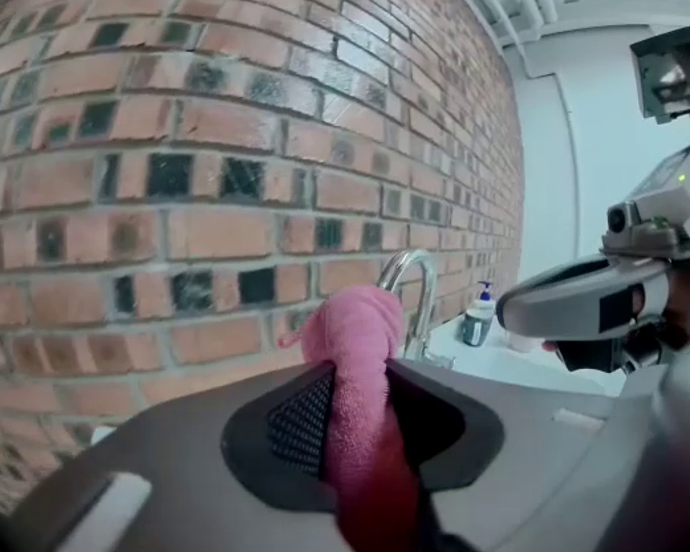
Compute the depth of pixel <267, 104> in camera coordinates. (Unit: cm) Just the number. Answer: 18.5
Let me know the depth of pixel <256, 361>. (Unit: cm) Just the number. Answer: 24.6
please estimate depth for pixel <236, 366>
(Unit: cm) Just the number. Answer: 23.2
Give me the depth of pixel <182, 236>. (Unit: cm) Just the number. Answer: 17.4
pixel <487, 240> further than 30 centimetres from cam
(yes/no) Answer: yes
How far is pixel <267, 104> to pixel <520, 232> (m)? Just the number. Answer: 1.501
